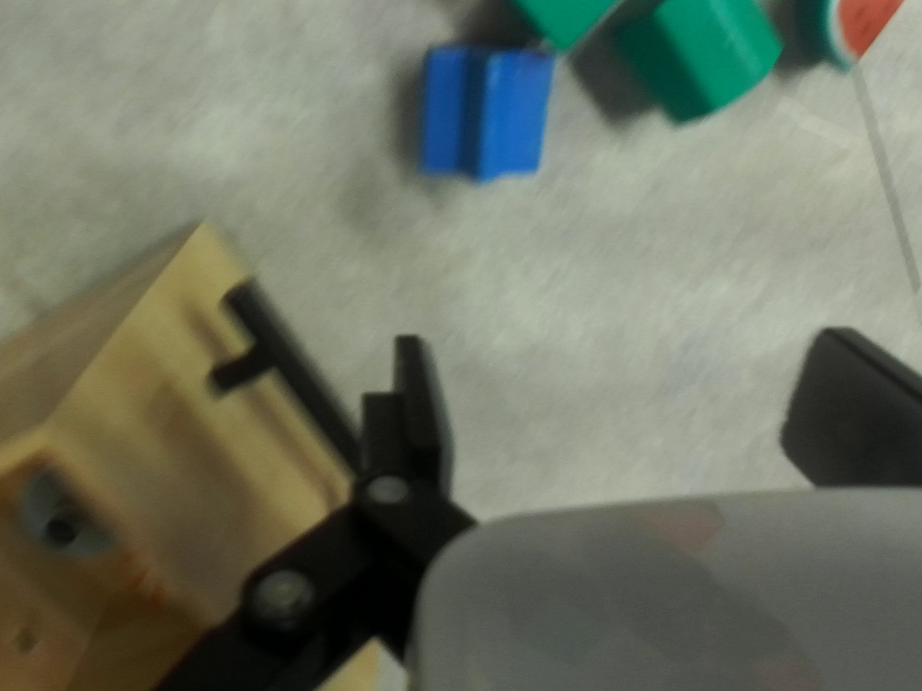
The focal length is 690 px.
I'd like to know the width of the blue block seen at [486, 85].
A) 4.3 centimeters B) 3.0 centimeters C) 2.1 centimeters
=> A
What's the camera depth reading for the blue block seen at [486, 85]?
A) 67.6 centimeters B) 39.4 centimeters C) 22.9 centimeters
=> C
